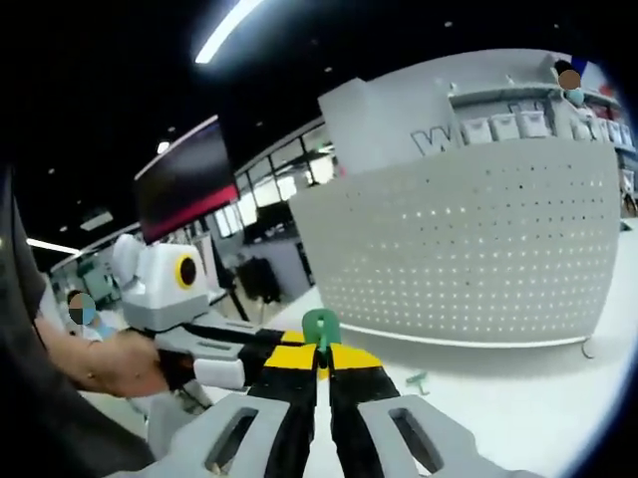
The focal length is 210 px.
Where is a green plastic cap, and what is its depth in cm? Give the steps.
Pixel: (320, 327)
Opposite edges: (304, 336), (339, 330)
Size in the image = √((339 − 304)² + (336 − 330)²) = 36 px
Physical size ≈ 2.2 cm
Distance from the camera = focal length × physical size / size in the image = 210 × 2.2 / 36 = 12.8 cm
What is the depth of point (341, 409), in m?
0.052
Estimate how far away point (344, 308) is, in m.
0.520
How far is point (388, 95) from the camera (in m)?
2.200
